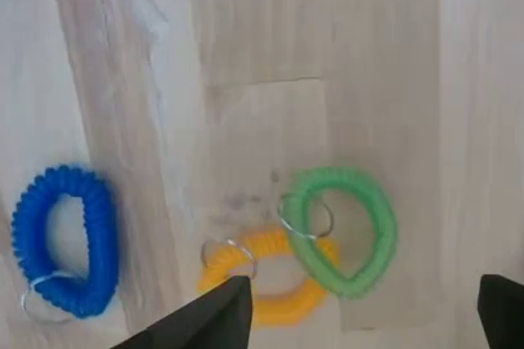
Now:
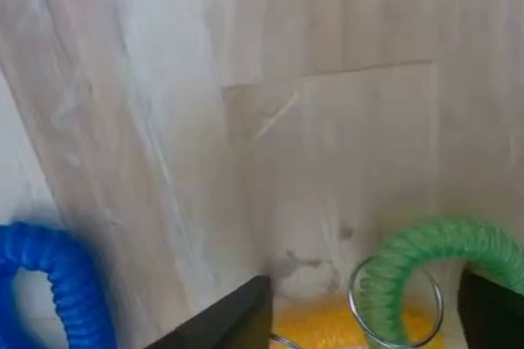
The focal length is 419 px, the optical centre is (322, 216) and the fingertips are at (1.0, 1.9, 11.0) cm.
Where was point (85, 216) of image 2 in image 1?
[109, 165]
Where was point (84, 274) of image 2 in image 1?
[103, 203]
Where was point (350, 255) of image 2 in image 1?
[277, 192]
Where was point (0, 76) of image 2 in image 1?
[70, 71]
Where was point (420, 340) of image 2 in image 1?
[318, 234]
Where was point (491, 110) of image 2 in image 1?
[355, 105]
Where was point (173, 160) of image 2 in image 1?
[171, 131]
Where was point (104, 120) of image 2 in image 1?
[131, 104]
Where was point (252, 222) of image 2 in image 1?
[217, 171]
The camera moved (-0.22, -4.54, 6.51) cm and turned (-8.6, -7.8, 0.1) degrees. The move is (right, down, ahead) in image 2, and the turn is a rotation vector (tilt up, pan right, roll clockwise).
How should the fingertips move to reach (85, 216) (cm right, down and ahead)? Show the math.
Match in image 1: (109, 165)
Lens distortion: small
With the camera's turn undone = (109, 165) rotated by (8.6, 7.8, -0.1) degrees = (172, 105)
Shift in y = 105 - 216 = -111 px
Pixels from centre = 105 - 216 = -111 px
Depth = (focal length · move down - pixels from centre · move ahead) / shift = (419 · (-4.54) - (-111) · 6.51) / (-111) = (-1902.26 - (-722.61)) / (-111) = -1179.65 / (-111) = 10.6 cm
Right of the camera = (x - centre x) · depth / focal length = (85 - 322) · 10.6 / 419 = -6.0 cm
Down from the camera = (y - centre y) · depth / focal length = (216 - 216) · 10.6 / 419 = 0.0 cm
Offset = (right, down, depth) - fingertips = (-6.0, 0.0, 10.6) - (1.0, 1.9, 11.0) = (-7.0, -1.9, -0.4) cm
Between the fingers? no
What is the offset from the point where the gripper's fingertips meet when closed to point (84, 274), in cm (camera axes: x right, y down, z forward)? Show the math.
Match in image 1: (103, 203)
Lens distortion: small
With the camera's turn undone = (103, 203) rotated by (8.6, 7.8, -0.1) degrees = (168, 142)
Shift in y = 142 - 274 = -132 px
Pixels from centre = 142 - 216 = -74 px
Depth = (focal length · move down - pixels from centre · move ahead) / shift = (419 · (-4.54) - (-74) · 6.51) / (-132) = (-1902.26 - (-481.74)) / (-132) = -1420.52 / (-132) = 10.8 cm
Right of the camera = (x - centre x) · depth / focal length = (84 - 322) · 10.8 / 419 = -6.1 cm
Down from the camera = (y - centre y) · depth / focal length = (274 - 216) · 10.8 / 419 = 1.5 cm
Offset = (right, down, depth) - fingertips = (-6.1, 1.5, 10.8) - (1.0, 1.9, 11.0) = (-7.1, -0.4, -0.2) cm
Between the fingers? no
